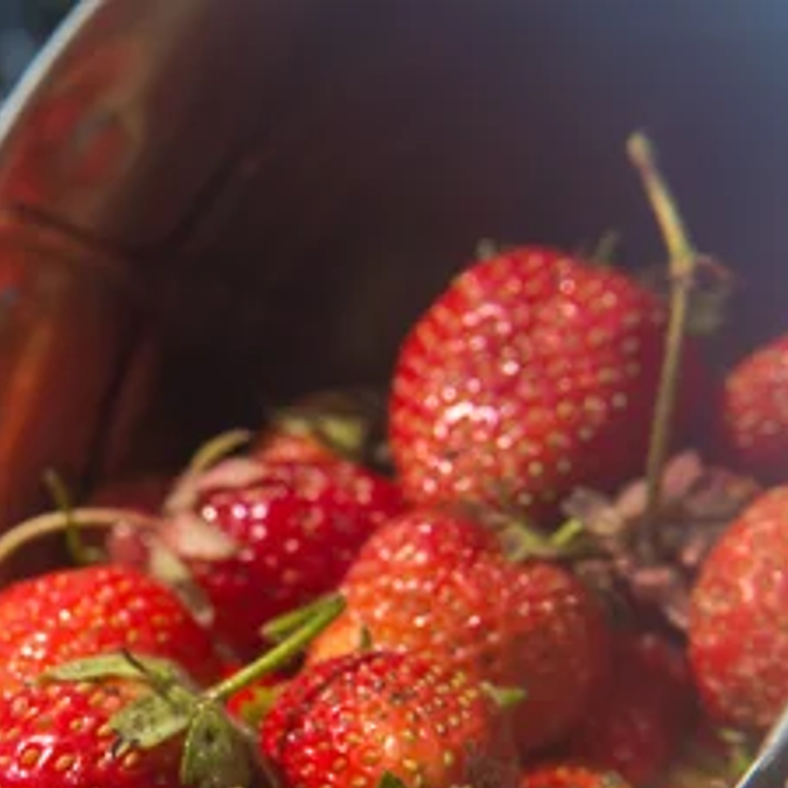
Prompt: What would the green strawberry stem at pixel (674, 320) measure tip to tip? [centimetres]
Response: about 3.7 cm

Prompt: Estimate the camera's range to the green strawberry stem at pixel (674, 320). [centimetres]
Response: about 28.8 cm

